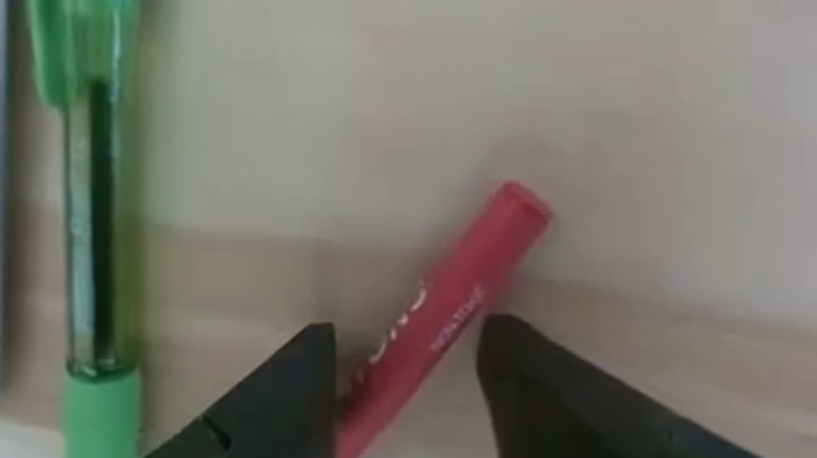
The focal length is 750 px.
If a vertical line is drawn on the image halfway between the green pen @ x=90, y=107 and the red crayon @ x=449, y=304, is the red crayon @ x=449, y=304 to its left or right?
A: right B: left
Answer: A
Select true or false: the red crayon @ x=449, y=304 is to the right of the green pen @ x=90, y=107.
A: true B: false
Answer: A
